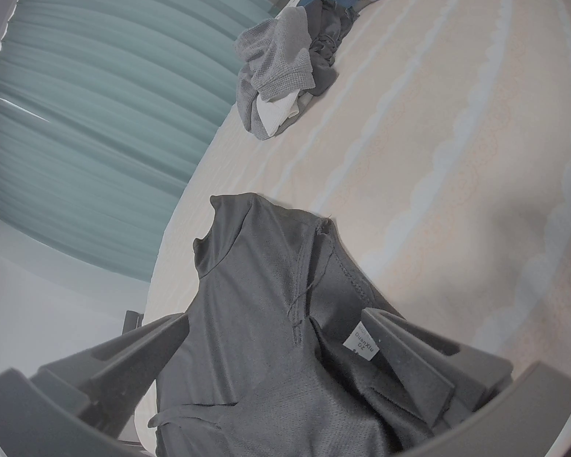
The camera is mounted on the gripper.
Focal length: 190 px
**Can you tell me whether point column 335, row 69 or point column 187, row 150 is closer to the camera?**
point column 335, row 69

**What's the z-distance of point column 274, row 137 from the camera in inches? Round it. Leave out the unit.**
12

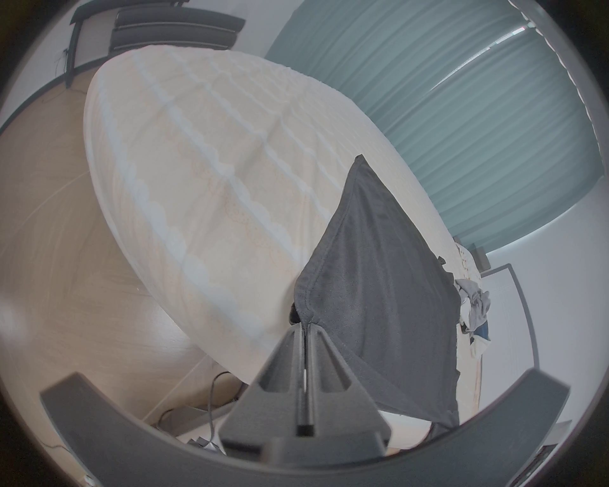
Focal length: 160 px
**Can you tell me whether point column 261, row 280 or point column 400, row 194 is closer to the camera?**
point column 261, row 280

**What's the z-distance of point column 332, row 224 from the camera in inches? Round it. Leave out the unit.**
8

